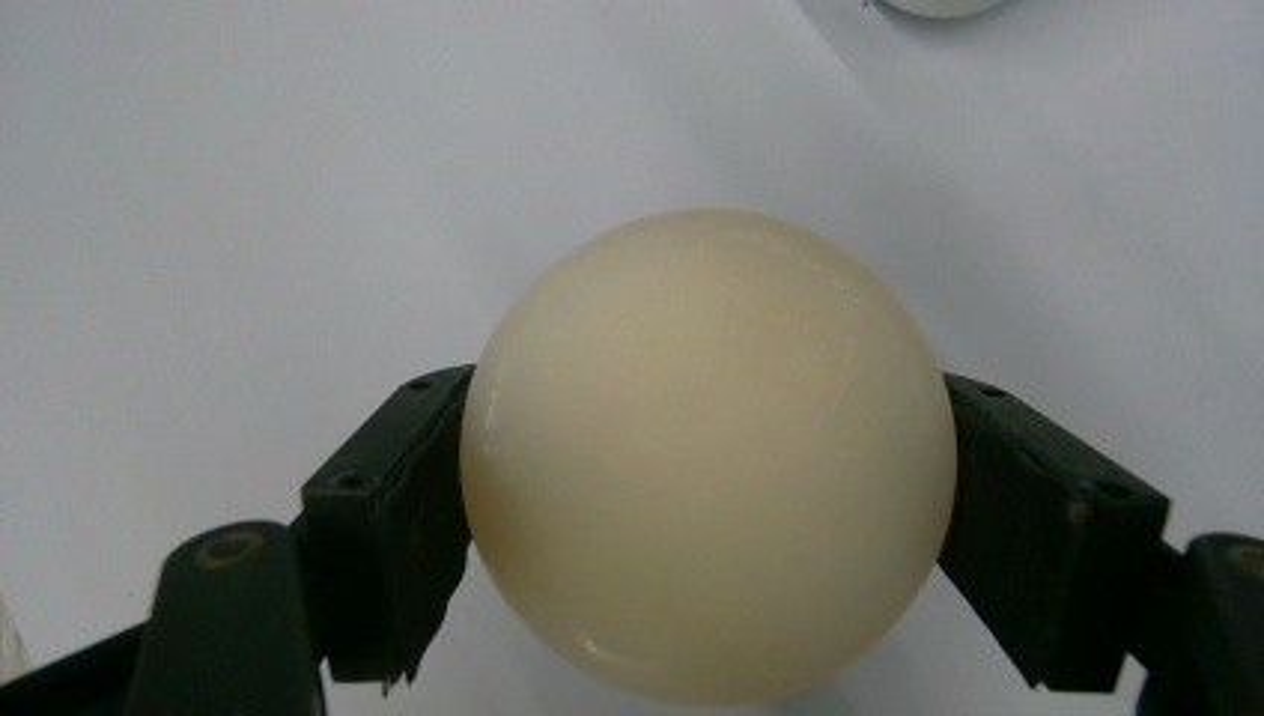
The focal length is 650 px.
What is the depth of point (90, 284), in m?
0.17
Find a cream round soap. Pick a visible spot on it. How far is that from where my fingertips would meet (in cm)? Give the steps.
Where the fingertips would meet: at (682, 395), depth ≈ 11.2 cm
Cream round soap: at (708, 446), depth ≈ 7.5 cm
Forward = object depth - fingertip depth = 7.5 - 11.2 = -3.7 cm
Right of the fingertips ≈ 0.0 cm
Down from the fingertips ≈ 0.4 cm
Total distance = √(forward² + right² + down²) = √((-3.7)² + 0.0² + 0.4²) = 3.7 cm
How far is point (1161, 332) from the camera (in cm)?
14.6
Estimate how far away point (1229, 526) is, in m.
0.14
